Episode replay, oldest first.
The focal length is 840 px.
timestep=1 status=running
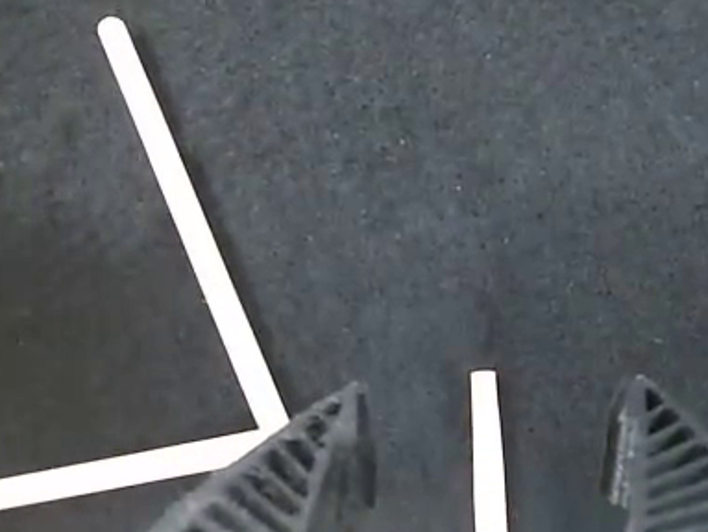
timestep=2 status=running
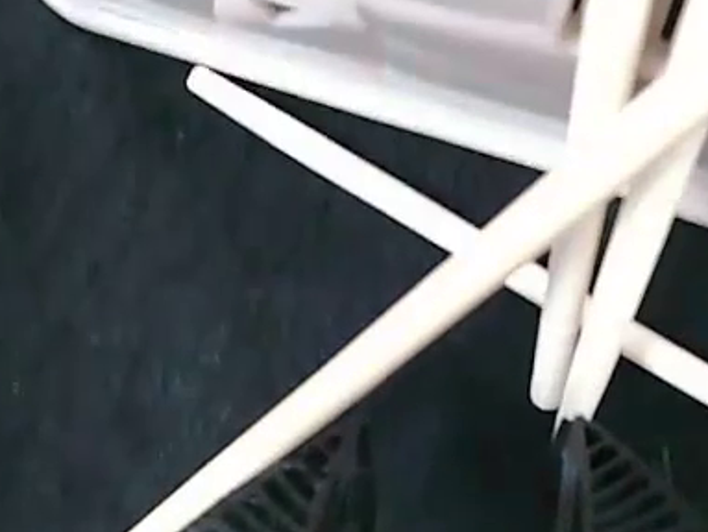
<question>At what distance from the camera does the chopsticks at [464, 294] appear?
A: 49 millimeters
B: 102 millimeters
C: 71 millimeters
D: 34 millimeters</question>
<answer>B</answer>
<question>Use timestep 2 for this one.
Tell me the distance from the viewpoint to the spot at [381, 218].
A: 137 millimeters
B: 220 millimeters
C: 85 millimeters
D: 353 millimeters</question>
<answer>A</answer>
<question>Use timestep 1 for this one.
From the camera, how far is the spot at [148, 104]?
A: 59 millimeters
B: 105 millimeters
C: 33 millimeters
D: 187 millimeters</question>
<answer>D</answer>
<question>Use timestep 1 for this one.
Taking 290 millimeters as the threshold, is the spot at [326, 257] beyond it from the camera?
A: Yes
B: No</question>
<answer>B</answer>
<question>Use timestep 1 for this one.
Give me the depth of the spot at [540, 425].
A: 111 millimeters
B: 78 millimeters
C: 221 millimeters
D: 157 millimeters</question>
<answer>D</answer>
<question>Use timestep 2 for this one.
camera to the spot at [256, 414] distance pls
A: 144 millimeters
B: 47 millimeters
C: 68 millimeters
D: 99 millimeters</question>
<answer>A</answer>
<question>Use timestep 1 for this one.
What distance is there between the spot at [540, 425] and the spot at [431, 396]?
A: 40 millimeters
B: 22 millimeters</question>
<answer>B</answer>
